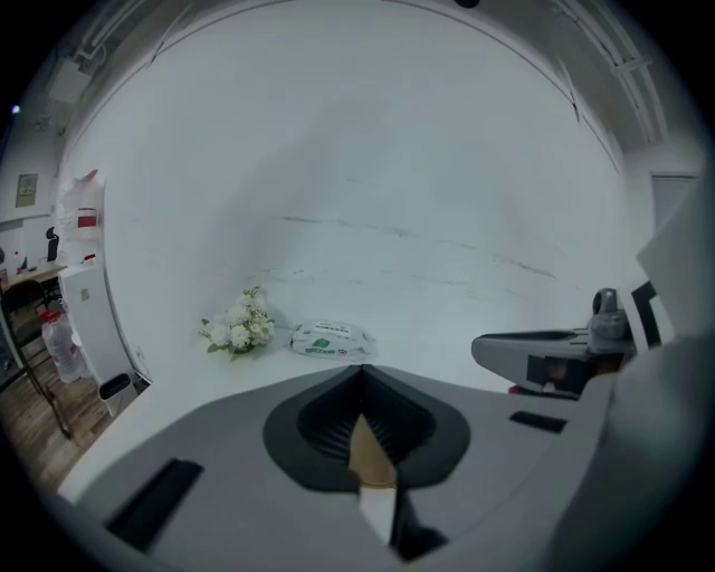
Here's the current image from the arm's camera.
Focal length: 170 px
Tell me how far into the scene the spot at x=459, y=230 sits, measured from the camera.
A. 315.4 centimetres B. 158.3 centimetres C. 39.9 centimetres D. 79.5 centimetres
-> C. 39.9 centimetres
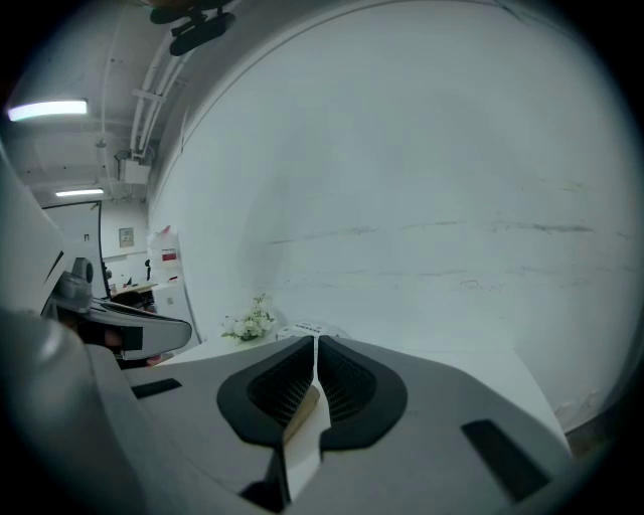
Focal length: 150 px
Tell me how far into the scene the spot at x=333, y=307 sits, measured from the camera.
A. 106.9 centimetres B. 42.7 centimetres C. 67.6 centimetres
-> B. 42.7 centimetres
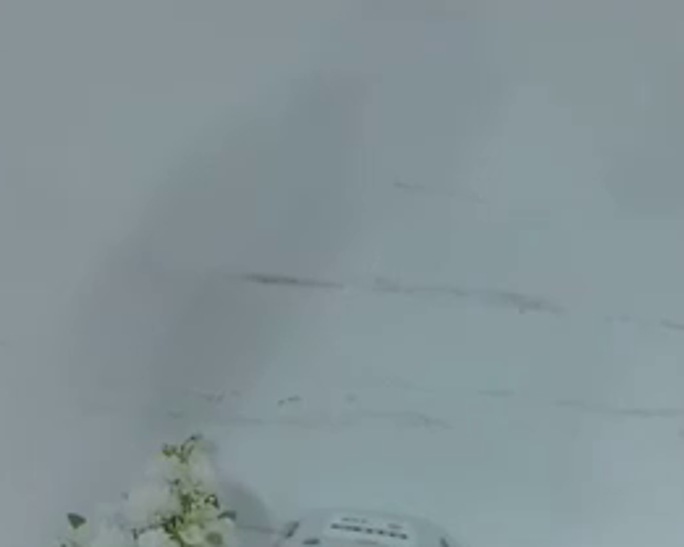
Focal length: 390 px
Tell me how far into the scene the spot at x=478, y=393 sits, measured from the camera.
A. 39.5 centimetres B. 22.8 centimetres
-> A. 39.5 centimetres
